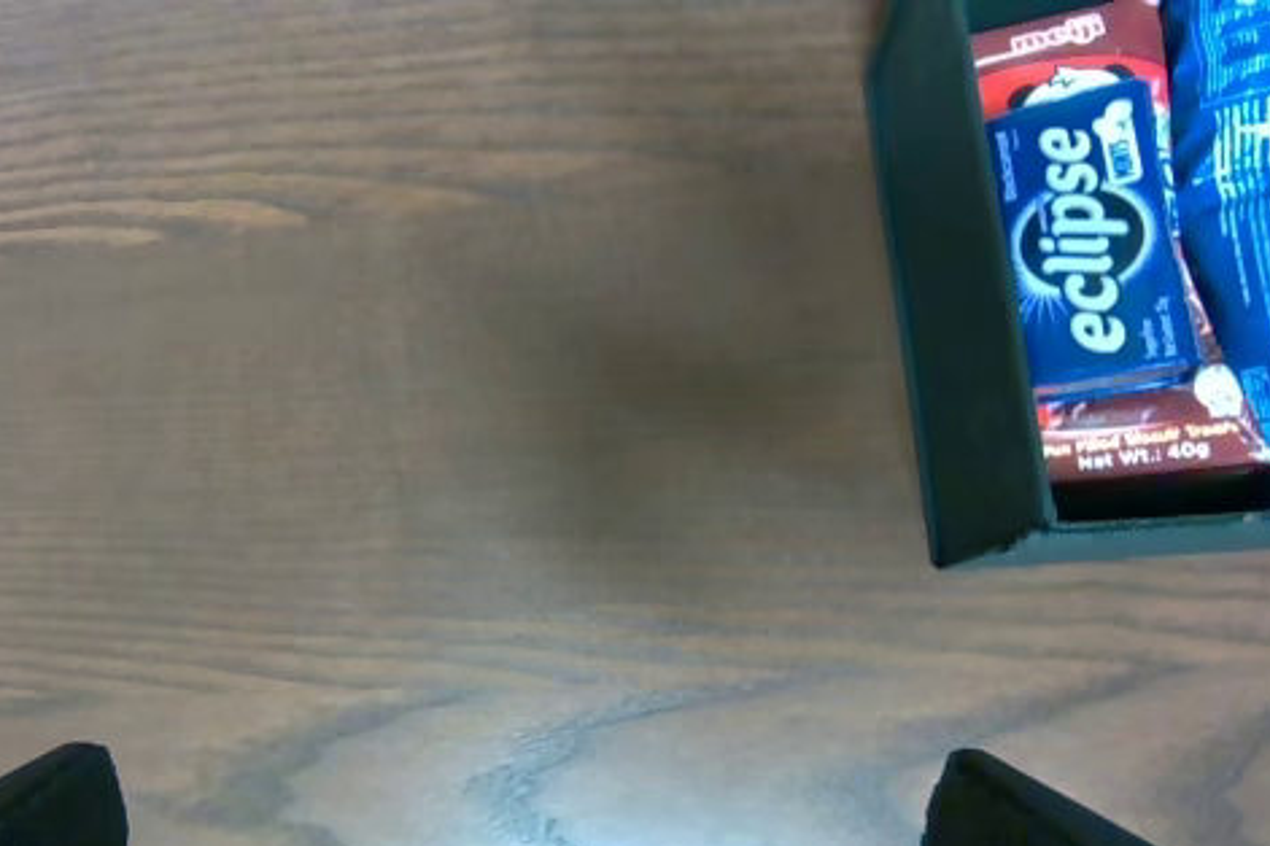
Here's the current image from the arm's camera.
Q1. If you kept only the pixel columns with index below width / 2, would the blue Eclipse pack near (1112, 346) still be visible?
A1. no

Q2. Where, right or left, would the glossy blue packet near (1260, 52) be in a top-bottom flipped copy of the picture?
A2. right

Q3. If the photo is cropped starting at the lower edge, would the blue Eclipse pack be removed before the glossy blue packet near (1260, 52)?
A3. yes

